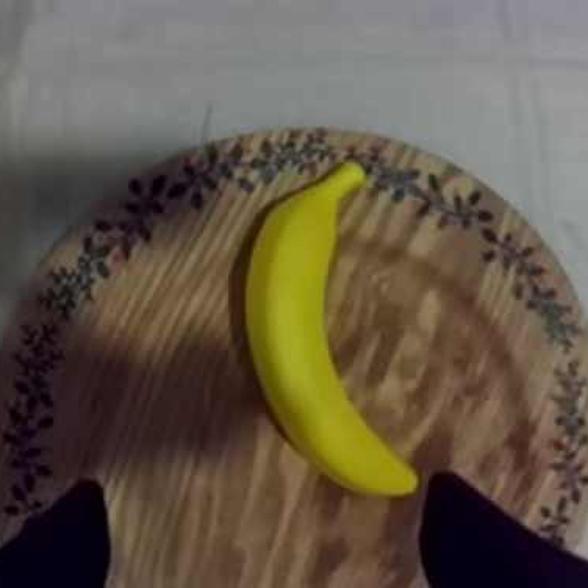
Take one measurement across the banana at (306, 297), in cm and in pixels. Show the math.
Physical size ≈ 14.1 cm
Opposite edges: (289, 195), (339, 485)
Size in the image = √((339 - 289)² + (485 - 195)²) = 294 px
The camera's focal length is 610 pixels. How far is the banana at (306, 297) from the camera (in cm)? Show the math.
Depth = focal length × physical size / size in the image = 610 × 14.1 / 294 = 29.3 cm
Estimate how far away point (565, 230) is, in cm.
31.3
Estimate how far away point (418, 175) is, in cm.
29.3
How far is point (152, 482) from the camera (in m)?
0.30
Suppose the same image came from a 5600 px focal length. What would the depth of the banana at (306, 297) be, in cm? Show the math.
Depth = focal length × physical size / size in the image = 5600 × 14.1 / 294 = 268.6 cm
